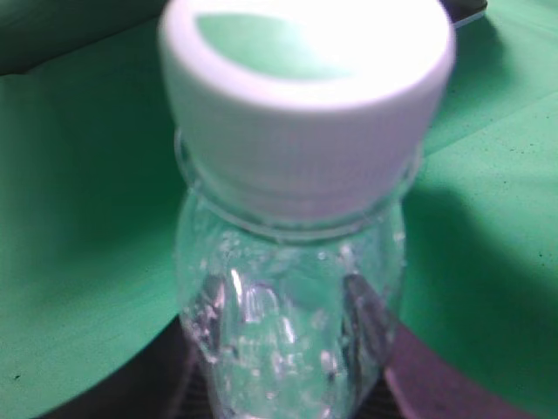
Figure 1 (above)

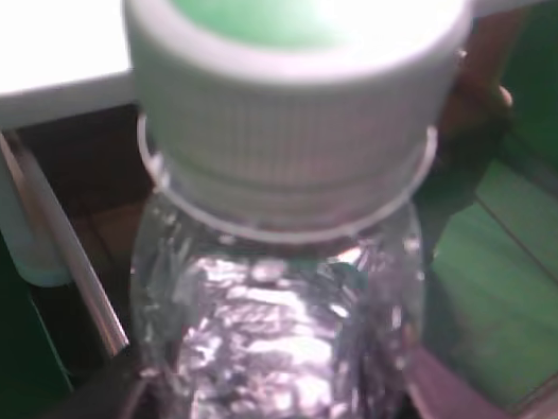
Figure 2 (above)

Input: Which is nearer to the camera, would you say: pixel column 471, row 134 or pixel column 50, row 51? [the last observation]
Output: Pixel column 50, row 51.
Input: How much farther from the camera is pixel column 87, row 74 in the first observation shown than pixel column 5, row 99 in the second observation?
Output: 389 mm.
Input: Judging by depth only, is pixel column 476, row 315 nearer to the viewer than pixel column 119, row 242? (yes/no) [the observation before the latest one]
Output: Yes.
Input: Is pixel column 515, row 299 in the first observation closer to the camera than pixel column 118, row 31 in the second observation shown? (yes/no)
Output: No.
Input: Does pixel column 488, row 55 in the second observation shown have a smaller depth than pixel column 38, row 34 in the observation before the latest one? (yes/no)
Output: Yes.
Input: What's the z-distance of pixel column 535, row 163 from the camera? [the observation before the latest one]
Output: Around 438 mm.
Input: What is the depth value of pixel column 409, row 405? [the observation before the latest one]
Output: Around 63 mm.
